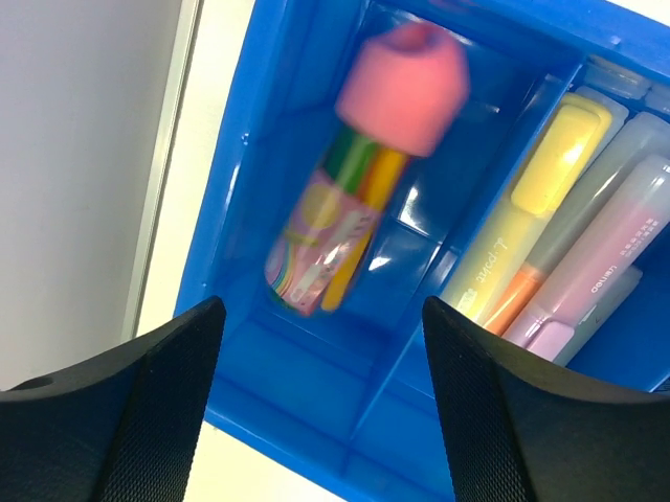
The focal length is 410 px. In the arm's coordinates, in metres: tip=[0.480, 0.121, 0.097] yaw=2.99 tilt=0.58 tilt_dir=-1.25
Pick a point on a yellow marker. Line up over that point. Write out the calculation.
Yellow marker: pixel (510, 232)
Spot straight below the gripper: (350, 276)
Gap right in the image ~ 0.066 m
Gap up in the image ~ 0.027 m
Image right, in the arm's axes = (cos(yaw), sin(yaw)) = (cos(2.99), sin(2.99)) = (-0.989, 0.151)
Image up, in the arm's axes = (-sin(yaw), cos(yaw)) = (-0.151, -0.989)
Move = gap right * image right + gap up * image up = 0.066 * (-0.989, 0.151) + 0.027 * (-0.151, -0.989) = (-0.069, -0.017) m
New position = tip + move = (0.480, 0.121) + (-0.069, -0.017) = (0.411, 0.104) m
Distance to move = sqrt((-0.069)**2 + (-0.017)**2) = 0.071 m
Lined up to begin with (within 0.02 m)? 0.071 >= 0.02, so no
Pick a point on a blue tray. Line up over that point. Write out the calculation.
Blue tray: pixel (327, 392)
Spot straight below the gripper: (350, 276)
Gap right in the image ~ -0.011 m
Gap up in the image ~ -0.066 m
Image right, in the arm's axes = (cos(yaw), sin(yaw)) = (cos(2.99), sin(2.99)) = (-0.989, 0.151)
Image up, in the arm's axes = (-sin(yaw), cos(yaw)) = (-0.151, -0.989)
Move = gap right * image right + gap up * image up = -0.011 * (-0.989, 0.151) + (-0.066) * (-0.151, -0.989) = (0.021, 0.064) m
New position = tip + move = (0.480, 0.121) + (0.021, 0.064) = (0.501, 0.185) m
Distance to move = sqrt(0.021**2 + 0.064**2) = 0.067 m
Lined up to begin with (within 0.02 m)? 0.067 >= 0.02, so no
